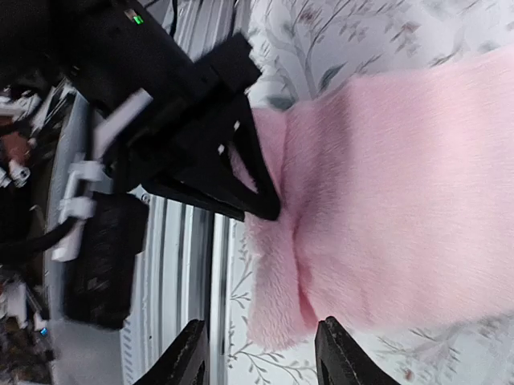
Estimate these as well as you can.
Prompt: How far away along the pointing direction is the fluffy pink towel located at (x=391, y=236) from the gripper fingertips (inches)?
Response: 2.3 inches.

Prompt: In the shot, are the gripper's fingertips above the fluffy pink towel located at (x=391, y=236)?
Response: No.

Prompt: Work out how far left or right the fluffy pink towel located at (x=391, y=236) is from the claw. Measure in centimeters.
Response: 7.8 centimeters right.

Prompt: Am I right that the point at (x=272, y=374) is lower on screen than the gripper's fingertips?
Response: Yes.

